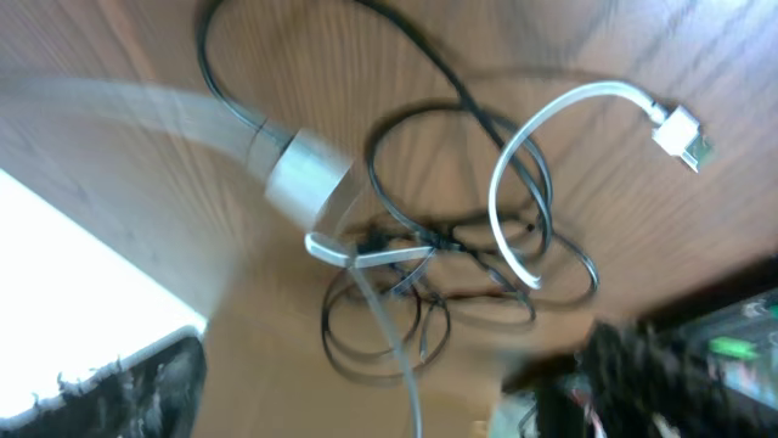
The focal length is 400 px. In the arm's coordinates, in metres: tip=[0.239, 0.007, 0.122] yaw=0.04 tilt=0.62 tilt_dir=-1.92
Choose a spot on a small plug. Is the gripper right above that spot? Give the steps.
Small plug: pixel (678, 138)
Spot straight below the gripper: (472, 35)
Gap right in the image: about 0.098 m
Gap up in the image: about -0.029 m
Image right, in the arm's axes = (cos(yaw), sin(yaw)) = (cos(0.04), sin(0.04)) = (0.999, 0.040)
Image up, in the arm's axes = (-sin(yaw), cos(yaw)) = (-0.040, 0.999)
Move = gap right * image right + gap up * image up = 0.098 * (0.999, 0.040) + (-0.029) * (-0.040, 0.999) = (0.099, -0.025) m
Target = tip + move = (0.239, 0.007) + (0.099, -0.025) = (0.338, -0.018) m
Length of the move = sqrt(0.099^2 + (-0.025)^2) = 0.102 m
Lined up (within 0.02 m)? 0.102 >= 0.02, so no
